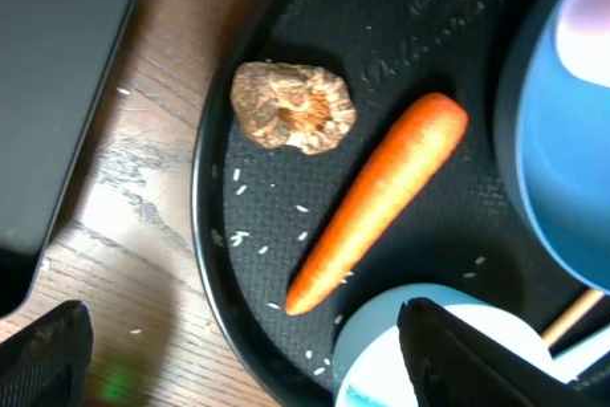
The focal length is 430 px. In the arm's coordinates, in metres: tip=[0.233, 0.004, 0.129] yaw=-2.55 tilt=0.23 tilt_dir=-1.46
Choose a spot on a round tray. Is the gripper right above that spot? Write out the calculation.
Round tray: pixel (393, 7)
Where the gripper would land: (218, 170)
Offset right in the image ~ 0.087 m
Offset up in the image ~ 0.081 m
Image right, in the arm's axes = (cos(yaw), sin(yaw)) = (cos(-2.55), sin(-2.55)) = (-0.830, -0.558)
Image up, in the arm's axes = (-sin(yaw), cos(yaw)) = (0.558, -0.830)
Move = offset right * image right + offset up * image up = 0.087 * (-0.830, -0.558) + 0.081 * (0.558, -0.830) = (-0.027, -0.116) m
New position = tip + move = (0.233, 0.004) + (-0.027, -0.116) = (0.206, -0.112) m
Length of the move = sqrt((-0.027)**2 + (-0.116)**2) = 0.119 m
Lined up (within 0.02 m)? 0.119 >= 0.02, so no
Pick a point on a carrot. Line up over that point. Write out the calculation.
Carrot: pixel (425, 134)
Where the gripper would land: (218, 170)
Offset right in the image ~ 0.096 m
Offset up in the image ~ 0.022 m
Image right, in the arm's axes = (cos(yaw), sin(yaw)) = (cos(-2.55), sin(-2.55)) = (-0.830, -0.558)
Image up, in the arm's axes = (-sin(yaw), cos(yaw)) = (0.558, -0.830)
Move = offset right * image right + offset up * image up = 0.096 * (-0.830, -0.558) + 0.022 * (0.558, -0.830) = (-0.067, -0.072) m
New position = tip + move = (0.233, 0.004) + (-0.067, -0.072) = (0.166, -0.068) m
Length of the move = sqrt((-0.067)**2 + (-0.072)**2) = 0.098 m
Lined up before moving (within 0.02 m)? 0.098 >= 0.02, so no
